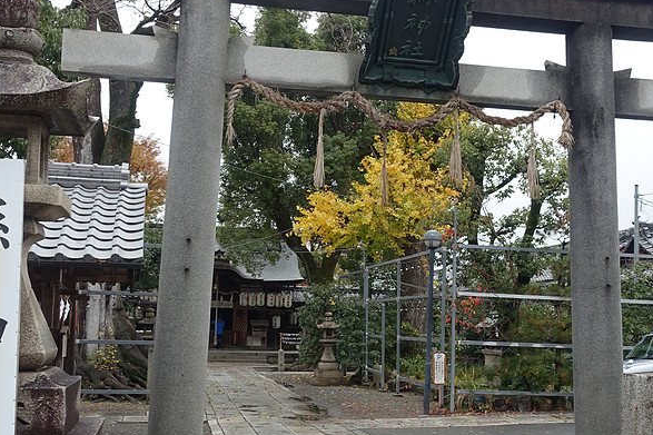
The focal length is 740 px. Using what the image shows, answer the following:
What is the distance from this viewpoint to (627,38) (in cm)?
688

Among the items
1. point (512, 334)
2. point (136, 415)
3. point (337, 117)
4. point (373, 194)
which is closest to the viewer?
point (136, 415)

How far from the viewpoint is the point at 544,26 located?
6.71 m

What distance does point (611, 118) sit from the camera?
6.48m

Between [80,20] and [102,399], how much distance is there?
709 centimetres

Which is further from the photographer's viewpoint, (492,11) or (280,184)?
(280,184)

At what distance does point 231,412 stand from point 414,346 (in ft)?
19.4

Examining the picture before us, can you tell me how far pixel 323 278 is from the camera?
25.9 meters

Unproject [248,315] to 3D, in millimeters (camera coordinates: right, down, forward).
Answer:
(-3255, 4117, 31207)

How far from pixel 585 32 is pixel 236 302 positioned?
2534cm

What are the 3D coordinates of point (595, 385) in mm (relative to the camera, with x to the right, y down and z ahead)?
(2287, 1427, 6211)

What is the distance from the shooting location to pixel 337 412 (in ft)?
44.4

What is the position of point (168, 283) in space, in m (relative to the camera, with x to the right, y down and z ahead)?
(-1.21, 0.51, 5.73)

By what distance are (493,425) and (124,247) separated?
6.55 meters

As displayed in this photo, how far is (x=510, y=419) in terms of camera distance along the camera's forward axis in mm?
12644

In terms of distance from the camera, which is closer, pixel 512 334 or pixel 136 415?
pixel 136 415

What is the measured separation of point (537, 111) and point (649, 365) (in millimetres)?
9441

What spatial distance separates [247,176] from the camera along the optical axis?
2559 centimetres

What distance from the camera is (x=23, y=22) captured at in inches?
184

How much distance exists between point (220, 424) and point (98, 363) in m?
4.41

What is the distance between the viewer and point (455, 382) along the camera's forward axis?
45.7 ft

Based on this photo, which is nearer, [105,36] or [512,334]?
[105,36]

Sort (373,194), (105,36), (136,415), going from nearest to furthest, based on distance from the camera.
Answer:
(105,36), (136,415), (373,194)
